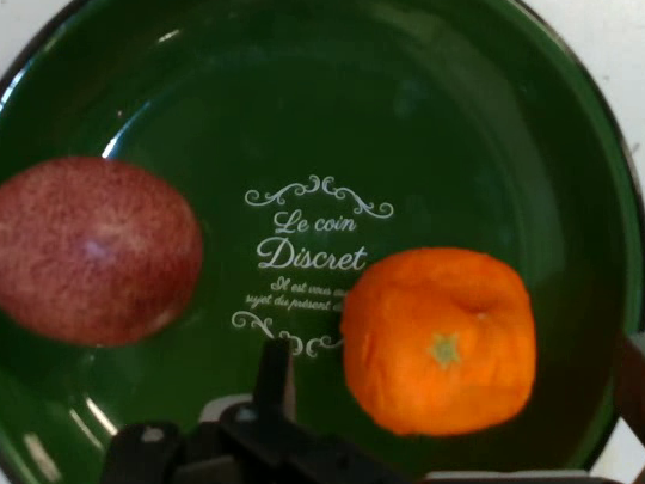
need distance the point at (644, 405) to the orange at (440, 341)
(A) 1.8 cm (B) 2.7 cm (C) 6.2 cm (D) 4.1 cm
C
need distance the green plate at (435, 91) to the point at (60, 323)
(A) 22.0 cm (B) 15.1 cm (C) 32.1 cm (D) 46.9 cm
B
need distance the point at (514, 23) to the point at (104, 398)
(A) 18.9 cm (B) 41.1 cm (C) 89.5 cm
A
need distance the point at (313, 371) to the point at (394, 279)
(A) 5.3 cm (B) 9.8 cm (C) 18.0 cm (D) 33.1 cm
A
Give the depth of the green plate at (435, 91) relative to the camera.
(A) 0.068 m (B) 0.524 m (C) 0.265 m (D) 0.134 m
C
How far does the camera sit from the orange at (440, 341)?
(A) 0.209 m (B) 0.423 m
A
